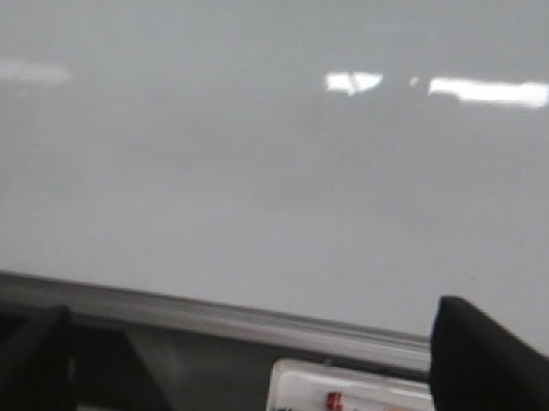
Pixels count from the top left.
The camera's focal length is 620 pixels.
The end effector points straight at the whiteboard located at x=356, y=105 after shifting 4.8 cm right and 0.1 cm up.
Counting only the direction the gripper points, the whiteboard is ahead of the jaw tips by 18.4 cm.
